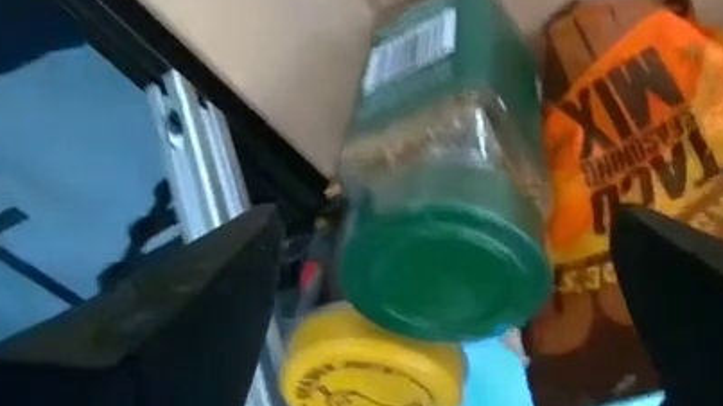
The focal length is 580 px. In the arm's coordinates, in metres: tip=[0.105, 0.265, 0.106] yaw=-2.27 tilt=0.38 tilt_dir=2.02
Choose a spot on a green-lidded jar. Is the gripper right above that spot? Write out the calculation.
Green-lidded jar: at (445, 272)
Spot straight below the gripper: (471, 103)
Error right in the image ≈ -0.002 m
Error up in the image ≈ -0.023 m
Image right, in the arm's axes = (cos(yaw), sin(yaw)) = (cos(-2.27), sin(-2.27)) = (-0.644, -0.765)
Image up, in the arm's axes = (-sin(yaw), cos(yaw)) = (0.765, -0.644)
Move = error right × image right + error up × image up = -0.002 × (-0.644, -0.765) + (-0.023) × (0.765, -0.644) = (-0.016, 0.016) m
Target = tip + move = (0.105, 0.265) + (-0.016, 0.016) = (0.089, 0.281) m
Distance to move = √((-0.016)² + 0.016²) = 0.023 m
Lined up (within 0.02 m)? 0.023 ≥ 0.02, so no
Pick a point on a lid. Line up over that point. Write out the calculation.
Lid: at (370, 381)
Spot straight below the gripper: (471, 103)
Error right in the image ≈ -0.019 m
Error up in the image ≈ -0.069 m
Image right, in the arm's axes = (cos(yaw), sin(yaw)) = (cos(-2.27), sin(-2.27)) = (-0.644, -0.765)
Image up, in the arm's axes = (-sin(yaw), cos(yaw)) = (0.765, -0.644)
Move = error right × image right + error up × image up = -0.019 × (-0.644, -0.765) + (-0.069) × (0.765, -0.644) = (-0.041, 0.059) m
Target = tip + move = (0.105, 0.265) + (-0.041, 0.059) = (0.064, 0.324) m
Distance to move = √((-0.041)² + 0.059²) = 0.072 m
Lined up before moving (within 0.02 m)? 0.072 ≥ 0.02, so no
